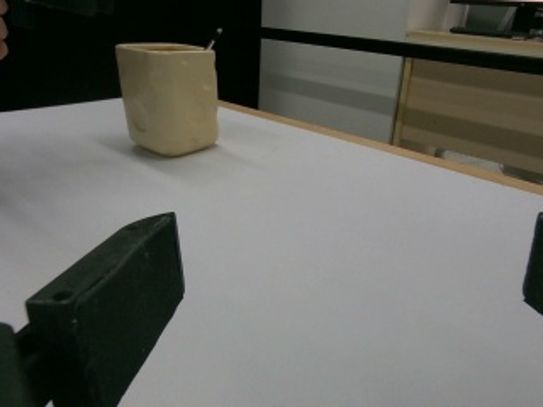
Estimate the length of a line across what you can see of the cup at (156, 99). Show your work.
Actual size ≈ 9.5 cm
Endpoints: (125, 101), (216, 96)
Apparent size = √((216 − 125)² + (101 − 96)²) = 91 px
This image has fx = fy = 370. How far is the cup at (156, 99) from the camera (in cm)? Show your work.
Distance from the camera = focal length × actual size / apparent size = 370 × 9.5 / 91 = 38.6 cm
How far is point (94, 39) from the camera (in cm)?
108.0
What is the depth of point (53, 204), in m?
0.299
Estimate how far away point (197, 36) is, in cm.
139.2
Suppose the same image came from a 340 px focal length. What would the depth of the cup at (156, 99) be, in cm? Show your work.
Distance from the camera = focal length × actual size / apparent size = 340 × 9.5 / 91 = 35.5 cm
